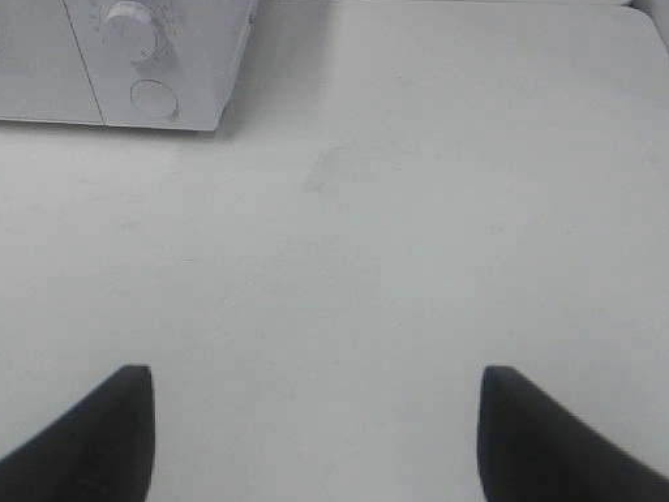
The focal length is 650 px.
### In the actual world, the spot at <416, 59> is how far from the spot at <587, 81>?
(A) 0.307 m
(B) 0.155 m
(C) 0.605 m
(B) 0.155 m

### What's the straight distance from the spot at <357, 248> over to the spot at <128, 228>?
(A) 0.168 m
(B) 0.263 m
(A) 0.168 m

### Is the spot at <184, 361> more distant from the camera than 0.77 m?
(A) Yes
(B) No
(B) No

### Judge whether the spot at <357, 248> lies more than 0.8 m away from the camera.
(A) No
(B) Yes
(A) No

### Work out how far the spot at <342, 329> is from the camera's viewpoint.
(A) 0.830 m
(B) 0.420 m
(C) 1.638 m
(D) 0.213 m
(B) 0.420 m

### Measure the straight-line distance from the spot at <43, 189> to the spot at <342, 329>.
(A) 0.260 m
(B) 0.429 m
(A) 0.260 m

